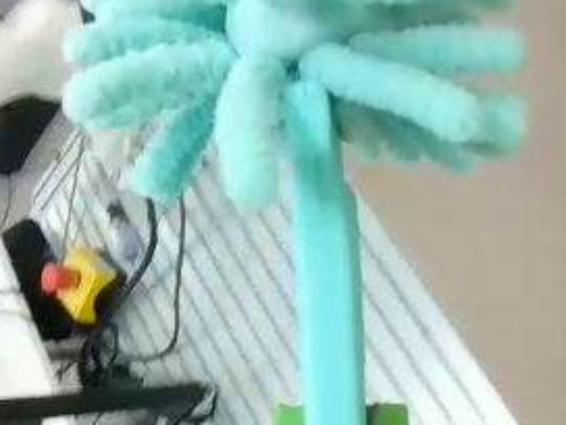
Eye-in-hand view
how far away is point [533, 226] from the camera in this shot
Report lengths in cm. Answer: Somewhere near 53.5 centimetres.
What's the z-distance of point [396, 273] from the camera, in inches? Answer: Around 29.7 inches.
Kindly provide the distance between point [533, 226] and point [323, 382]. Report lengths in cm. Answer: About 46.1 centimetres.
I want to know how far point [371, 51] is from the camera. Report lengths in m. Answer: I'd say 0.117 metres.
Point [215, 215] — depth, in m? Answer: Roughly 0.921 metres.
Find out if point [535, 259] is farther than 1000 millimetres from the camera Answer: No
